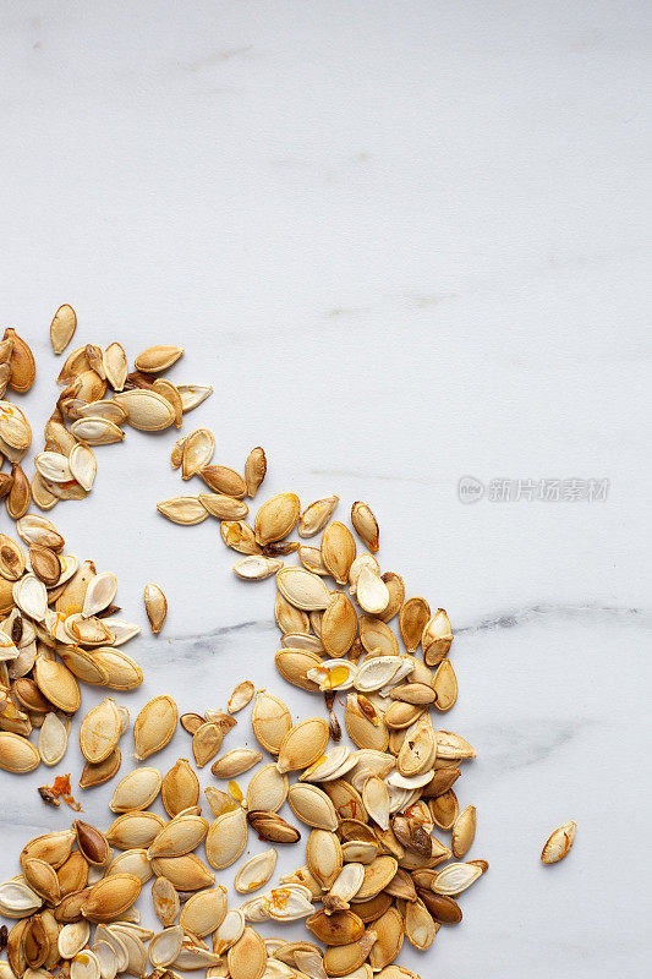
1. Tell me the width of the seed husk located at 154,726 in the real world.
approx. 0.9 cm
2. How far is the golden brown seed located at 414,621 from the seed husk located at 154,726?
approx. 6.7 cm
3. Longest side of the seed husk located at 154,726 — how long?
approx. 1.7 cm
4. Give me a length estimate for the golden brown seed located at 414,621.
approx. 1.3 cm
5. Depth to the golden brown seed located at 414,621, please.
approx. 23.4 cm
